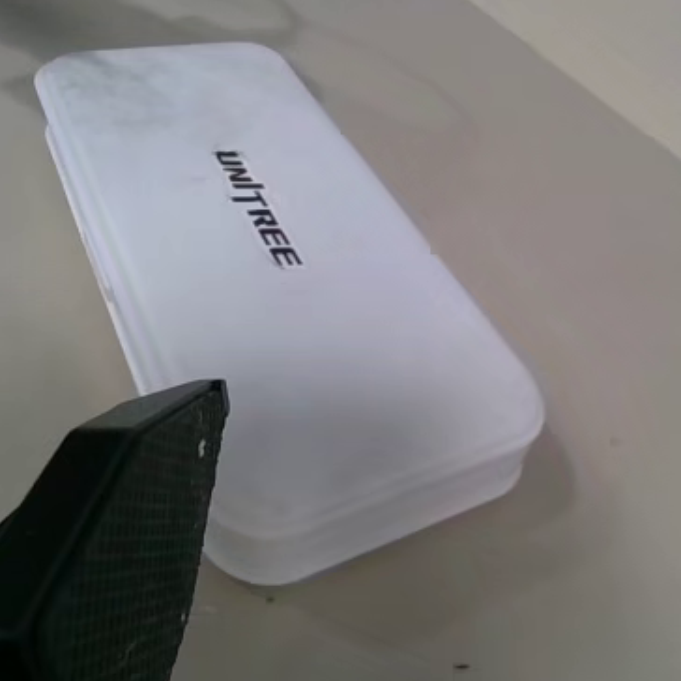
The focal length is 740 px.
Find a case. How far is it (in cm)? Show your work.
Pixel: (292, 296)
Opposite edges: (121, 343), (411, 223)
Size in pixels = √((411 − 121)² + (343 − 223)²) = 314 px
Real size ≈ 8.5 cm
Depth = focal length × real size ÷ size in pixels = 740 × 8.5 ÷ 314 = 20.0 cm
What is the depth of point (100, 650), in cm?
6.3
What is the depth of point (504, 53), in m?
0.37
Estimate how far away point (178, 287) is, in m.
0.18
